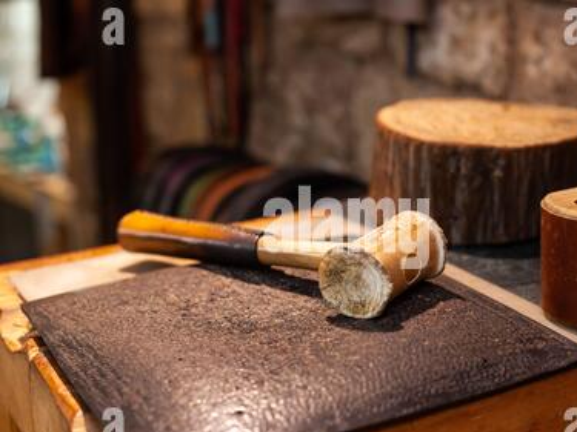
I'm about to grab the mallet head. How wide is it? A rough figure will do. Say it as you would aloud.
Five centimetres.

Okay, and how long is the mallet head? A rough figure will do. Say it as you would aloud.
Ten centimetres.

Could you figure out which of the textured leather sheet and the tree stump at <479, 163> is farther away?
The tree stump.

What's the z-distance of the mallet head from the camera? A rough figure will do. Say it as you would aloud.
One hundred fourteen centimetres.

